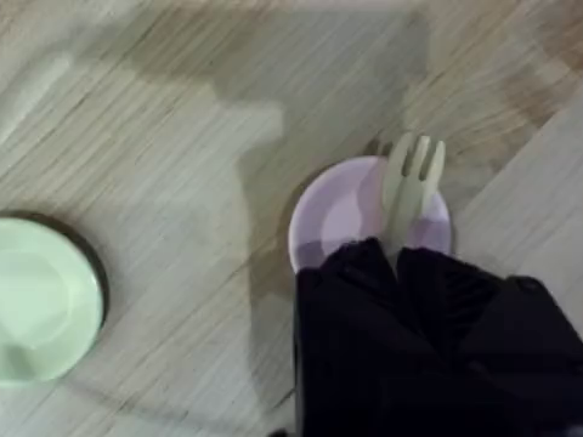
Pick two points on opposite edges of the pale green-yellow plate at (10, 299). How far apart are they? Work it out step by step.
Physical span ≈ 7.9 cm
Edges: (9, 217), (9, 386)
Apparent span = 386 - 217 = 169 px
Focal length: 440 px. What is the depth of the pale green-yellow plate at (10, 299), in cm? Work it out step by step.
Depth = focal length * physical span / apparent span = 440 * 7.9 / 169 = 20.6 cm
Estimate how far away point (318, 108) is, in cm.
21.0
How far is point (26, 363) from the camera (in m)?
0.206
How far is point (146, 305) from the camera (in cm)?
21.5
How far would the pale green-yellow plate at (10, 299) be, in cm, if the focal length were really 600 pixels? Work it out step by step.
Depth = focal length * physical span / apparent span = 600 * 7.9 / 169 = 28.0 cm
